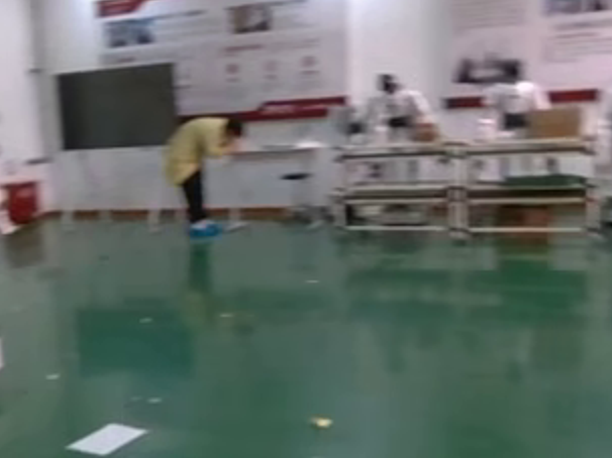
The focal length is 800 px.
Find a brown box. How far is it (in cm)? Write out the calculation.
Location: (554, 124)
Endpoints: (528, 123), (580, 123)
Apparent span = 580 - 528 = 52 px
Actual span ≈ 35.2 cm
Distance = focal length * actual span / apparent span = 800 * 35.2 / 52 = 541.5 cm
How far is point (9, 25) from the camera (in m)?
7.836
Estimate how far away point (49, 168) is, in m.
7.904
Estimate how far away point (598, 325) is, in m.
3.779
